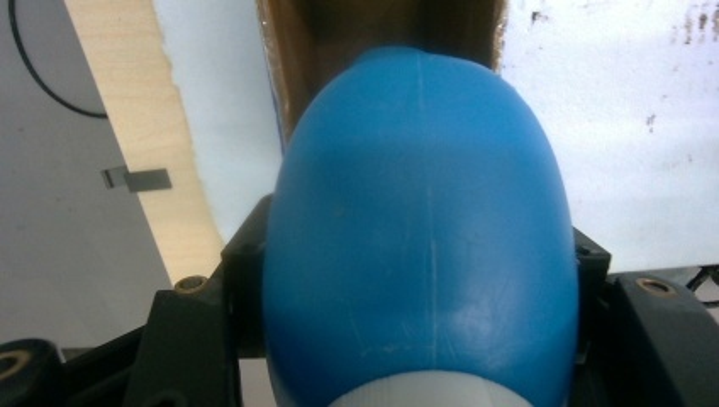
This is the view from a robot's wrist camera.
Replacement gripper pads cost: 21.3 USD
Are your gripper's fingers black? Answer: Yes, they're black.
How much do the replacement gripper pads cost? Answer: The replacement gripper pads cost 21.3 USD.
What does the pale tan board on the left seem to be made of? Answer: It seems to be made of wood.
Hey, which is nearer the camera, the point at (89,134) or the blue bottle at (424,238)? Answer: the blue bottle at (424,238)
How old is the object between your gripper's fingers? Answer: I can't tell its age.
